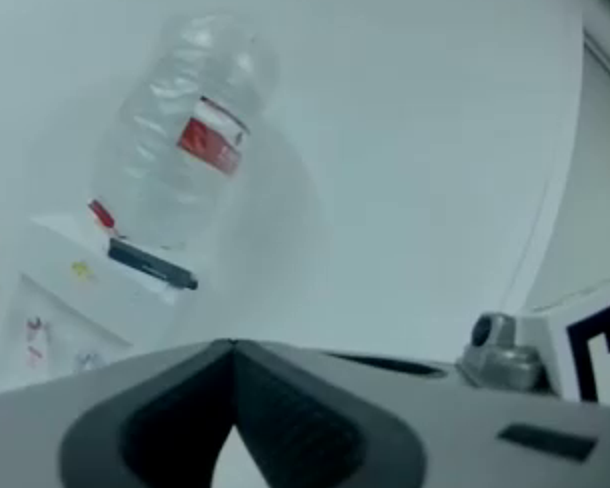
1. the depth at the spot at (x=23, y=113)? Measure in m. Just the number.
0.605
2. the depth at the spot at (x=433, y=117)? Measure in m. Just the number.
0.835
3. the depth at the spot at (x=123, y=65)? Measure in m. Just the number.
0.652
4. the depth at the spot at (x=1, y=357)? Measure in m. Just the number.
0.403
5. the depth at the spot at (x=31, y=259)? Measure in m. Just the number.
0.386
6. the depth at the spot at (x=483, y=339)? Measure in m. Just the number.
0.163
